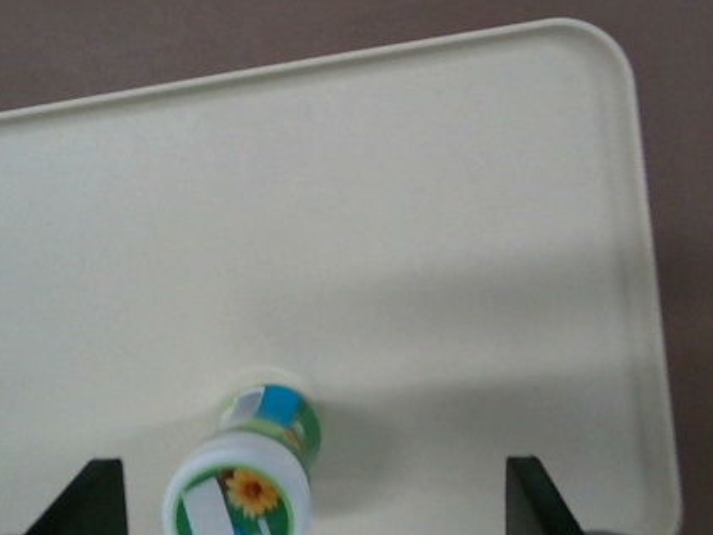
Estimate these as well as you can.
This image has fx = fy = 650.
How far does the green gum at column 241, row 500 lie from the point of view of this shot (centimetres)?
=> 24.5 cm
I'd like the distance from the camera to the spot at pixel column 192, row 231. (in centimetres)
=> 31.3 cm
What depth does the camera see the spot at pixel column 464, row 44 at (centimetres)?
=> 29.6 cm
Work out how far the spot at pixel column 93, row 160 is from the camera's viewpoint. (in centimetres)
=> 30.9 cm
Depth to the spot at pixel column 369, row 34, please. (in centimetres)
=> 29.9 cm
